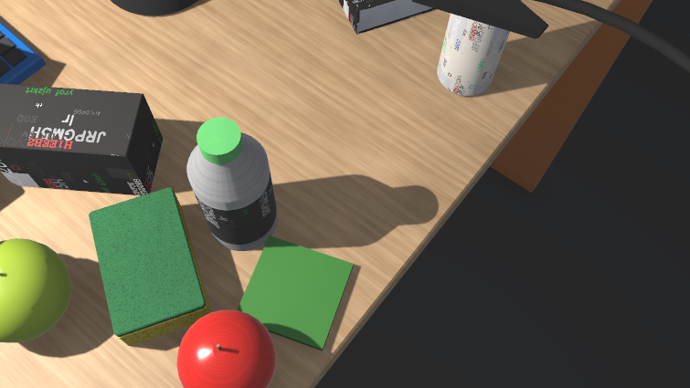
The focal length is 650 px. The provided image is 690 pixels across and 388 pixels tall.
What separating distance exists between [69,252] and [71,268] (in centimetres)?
1.6

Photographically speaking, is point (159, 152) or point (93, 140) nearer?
point (93, 140)

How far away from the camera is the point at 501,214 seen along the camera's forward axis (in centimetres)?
154.0

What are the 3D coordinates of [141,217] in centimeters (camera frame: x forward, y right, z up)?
(51.5, -16.4, -1.9)

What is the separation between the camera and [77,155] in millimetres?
505

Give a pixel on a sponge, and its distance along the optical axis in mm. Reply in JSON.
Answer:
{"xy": [148, 267], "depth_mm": 497}

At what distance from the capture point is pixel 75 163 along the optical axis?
518 mm

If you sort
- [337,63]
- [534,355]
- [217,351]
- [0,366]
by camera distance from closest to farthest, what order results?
[217,351] < [0,366] < [337,63] < [534,355]

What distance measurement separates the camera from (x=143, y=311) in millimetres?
481

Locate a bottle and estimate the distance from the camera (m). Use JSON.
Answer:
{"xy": [232, 185], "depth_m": 0.452}

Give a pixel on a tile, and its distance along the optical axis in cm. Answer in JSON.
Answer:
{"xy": [296, 291], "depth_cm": 52.1}

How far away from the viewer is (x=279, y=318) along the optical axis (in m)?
0.51

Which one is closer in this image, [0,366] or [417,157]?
[0,366]

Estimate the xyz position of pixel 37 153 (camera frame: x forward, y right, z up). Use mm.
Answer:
(508, -246, 32)

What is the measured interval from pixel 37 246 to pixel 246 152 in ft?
0.59

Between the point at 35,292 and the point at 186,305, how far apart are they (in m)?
0.11

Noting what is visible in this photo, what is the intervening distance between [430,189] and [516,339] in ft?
3.09

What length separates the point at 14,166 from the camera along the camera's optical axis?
53.1 centimetres

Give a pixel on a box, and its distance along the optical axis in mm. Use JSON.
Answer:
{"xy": [72, 139], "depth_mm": 505}

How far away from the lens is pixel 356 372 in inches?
53.87

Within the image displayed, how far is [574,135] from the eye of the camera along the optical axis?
1.64 metres
